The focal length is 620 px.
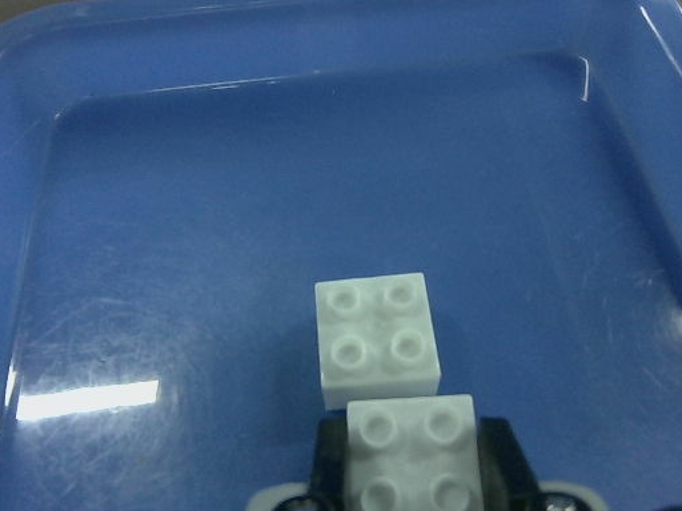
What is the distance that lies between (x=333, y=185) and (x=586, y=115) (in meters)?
0.102

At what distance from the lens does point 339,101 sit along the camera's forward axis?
0.244 metres

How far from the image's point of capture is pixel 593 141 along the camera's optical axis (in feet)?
0.738

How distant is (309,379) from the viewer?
186mm

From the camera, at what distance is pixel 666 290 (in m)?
0.192

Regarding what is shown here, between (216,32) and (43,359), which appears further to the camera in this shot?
(216,32)

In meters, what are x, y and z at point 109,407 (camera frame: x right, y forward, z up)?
(-0.067, 0.185, -0.044)

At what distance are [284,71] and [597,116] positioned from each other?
0.126 m

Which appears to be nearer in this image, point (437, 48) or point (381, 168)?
point (381, 168)

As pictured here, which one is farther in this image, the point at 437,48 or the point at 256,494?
the point at 437,48

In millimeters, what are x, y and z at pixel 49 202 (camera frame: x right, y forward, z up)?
(-105, 227, 19)

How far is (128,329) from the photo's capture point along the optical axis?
19.8cm

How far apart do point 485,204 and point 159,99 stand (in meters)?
0.137

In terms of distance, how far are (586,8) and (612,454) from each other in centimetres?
17.0

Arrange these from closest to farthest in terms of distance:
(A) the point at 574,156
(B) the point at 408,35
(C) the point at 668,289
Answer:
1. (C) the point at 668,289
2. (A) the point at 574,156
3. (B) the point at 408,35

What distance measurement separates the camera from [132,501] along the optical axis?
0.562ft

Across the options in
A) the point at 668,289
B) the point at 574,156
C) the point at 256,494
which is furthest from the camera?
the point at 574,156

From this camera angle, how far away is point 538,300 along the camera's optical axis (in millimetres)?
193

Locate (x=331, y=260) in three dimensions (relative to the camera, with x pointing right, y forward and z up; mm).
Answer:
(-3, 206, -2)

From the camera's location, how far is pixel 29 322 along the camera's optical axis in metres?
0.202

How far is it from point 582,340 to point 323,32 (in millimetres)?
150

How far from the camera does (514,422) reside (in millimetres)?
175

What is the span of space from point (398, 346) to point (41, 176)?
153 mm
